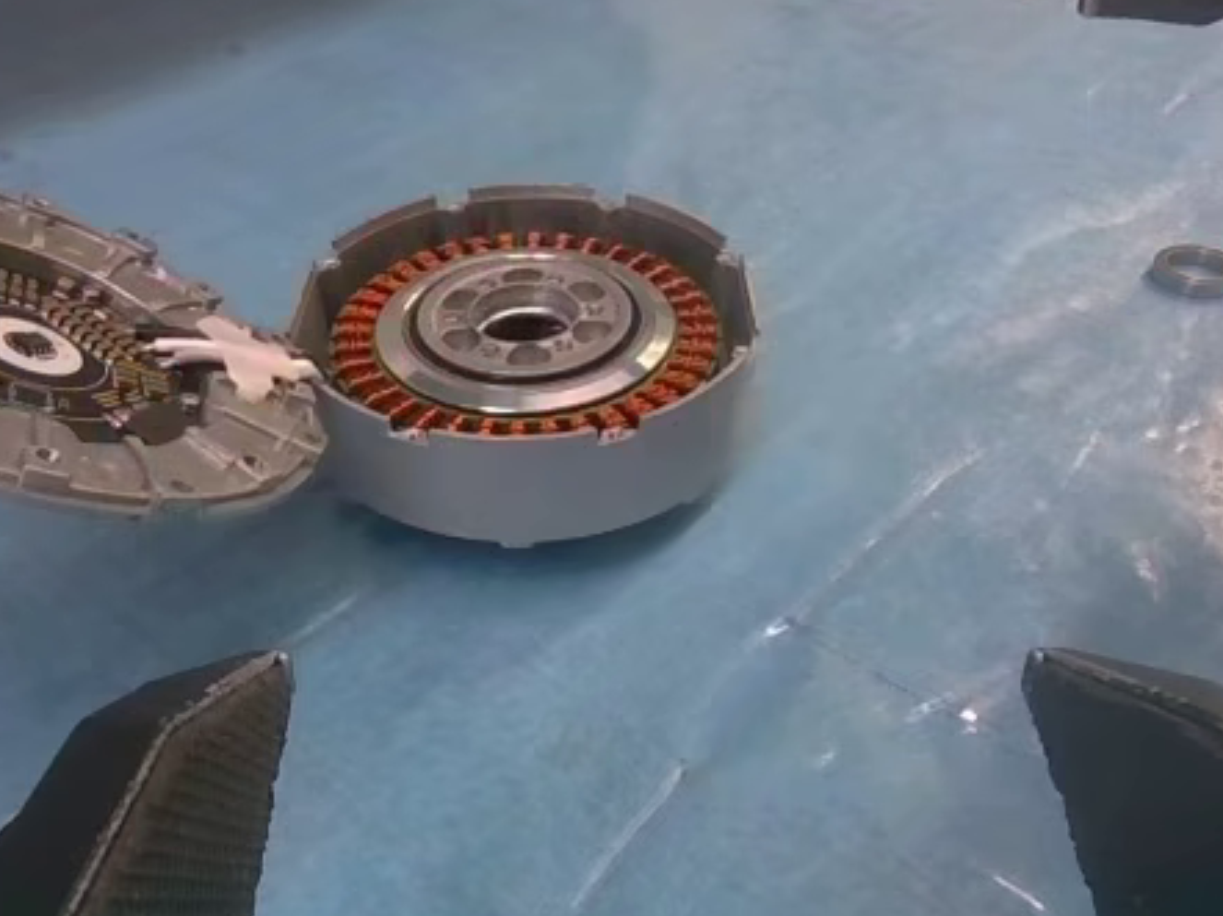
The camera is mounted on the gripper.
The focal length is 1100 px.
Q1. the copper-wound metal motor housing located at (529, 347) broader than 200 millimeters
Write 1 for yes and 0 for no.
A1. 0

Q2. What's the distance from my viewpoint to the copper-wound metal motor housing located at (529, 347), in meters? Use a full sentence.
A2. The z-distance from the camera to the copper-wound metal motor housing located at (529, 347) is 0.207 meters.

